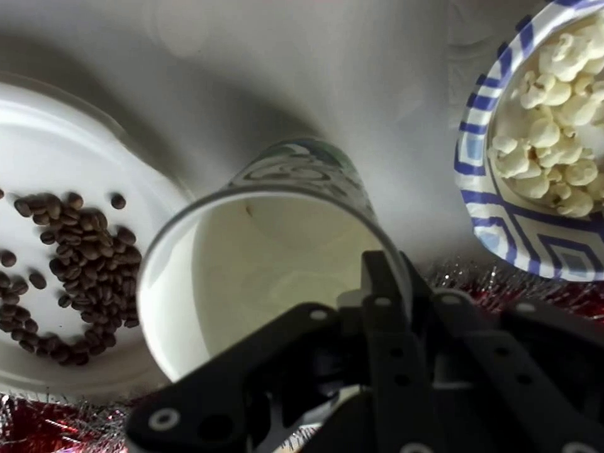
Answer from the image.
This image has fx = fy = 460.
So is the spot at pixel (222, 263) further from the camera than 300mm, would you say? No
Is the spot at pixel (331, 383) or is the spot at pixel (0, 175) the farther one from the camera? spot at pixel (0, 175)
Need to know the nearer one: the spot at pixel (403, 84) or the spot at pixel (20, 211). spot at pixel (403, 84)
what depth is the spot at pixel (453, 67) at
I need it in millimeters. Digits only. 220
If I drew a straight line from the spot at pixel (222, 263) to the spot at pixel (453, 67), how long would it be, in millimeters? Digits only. 143
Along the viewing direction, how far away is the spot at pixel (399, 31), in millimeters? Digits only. 214
